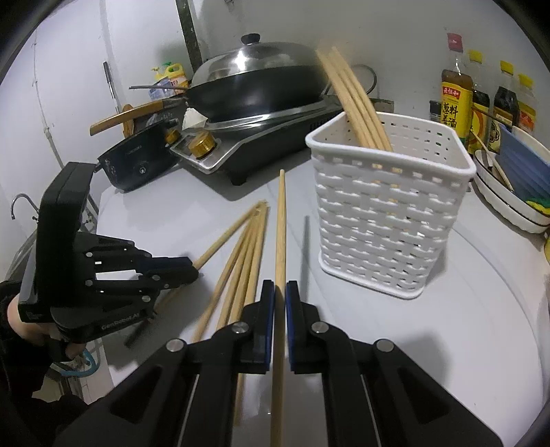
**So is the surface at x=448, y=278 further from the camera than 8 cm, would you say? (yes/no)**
yes

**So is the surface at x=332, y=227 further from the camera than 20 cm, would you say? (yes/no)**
no

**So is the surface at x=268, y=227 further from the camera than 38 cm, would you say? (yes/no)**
no

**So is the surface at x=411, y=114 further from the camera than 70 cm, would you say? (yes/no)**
no

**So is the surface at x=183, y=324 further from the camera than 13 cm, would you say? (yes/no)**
yes

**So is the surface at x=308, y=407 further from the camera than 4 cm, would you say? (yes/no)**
yes

